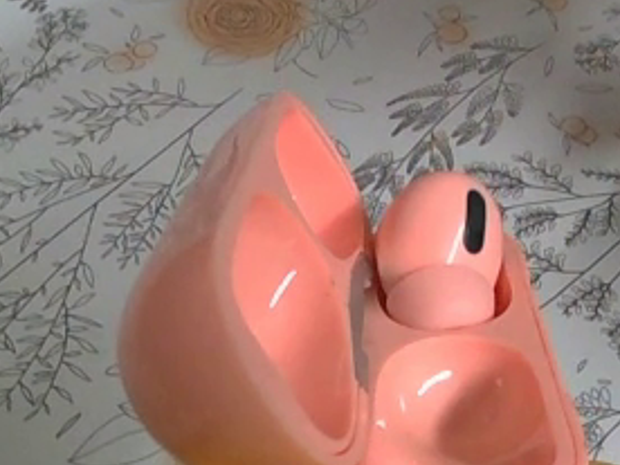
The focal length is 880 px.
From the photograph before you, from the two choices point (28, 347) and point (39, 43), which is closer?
point (28, 347)

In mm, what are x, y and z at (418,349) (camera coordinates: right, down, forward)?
(10, 11, 83)

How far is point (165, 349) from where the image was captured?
6.6 cm

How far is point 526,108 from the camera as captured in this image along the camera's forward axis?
0.303 m

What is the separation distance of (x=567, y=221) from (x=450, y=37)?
0.296 ft

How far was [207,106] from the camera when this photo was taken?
0.986ft

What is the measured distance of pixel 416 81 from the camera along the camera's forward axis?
1.013 ft

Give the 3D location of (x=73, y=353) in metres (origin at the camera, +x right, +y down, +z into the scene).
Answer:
(-0.063, 0.032, 0.250)

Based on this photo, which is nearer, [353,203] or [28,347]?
[353,203]

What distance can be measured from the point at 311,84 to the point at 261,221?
9.23 inches

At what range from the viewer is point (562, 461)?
0.232 ft

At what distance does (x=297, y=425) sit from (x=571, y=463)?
0.078ft

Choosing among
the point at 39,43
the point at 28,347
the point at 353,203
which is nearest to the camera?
the point at 353,203

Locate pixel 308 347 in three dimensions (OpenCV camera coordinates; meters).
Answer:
(0.000, 0.010, 0.075)

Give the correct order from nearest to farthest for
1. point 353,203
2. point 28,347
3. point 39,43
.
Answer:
1. point 353,203
2. point 28,347
3. point 39,43

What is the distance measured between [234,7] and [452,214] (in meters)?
0.251

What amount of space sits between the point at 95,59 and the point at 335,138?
88 mm

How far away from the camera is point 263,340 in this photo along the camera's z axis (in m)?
0.068

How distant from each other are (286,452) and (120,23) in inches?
11.06

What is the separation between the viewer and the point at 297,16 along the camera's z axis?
0.327m

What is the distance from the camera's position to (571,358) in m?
0.247

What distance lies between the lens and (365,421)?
0.073 m
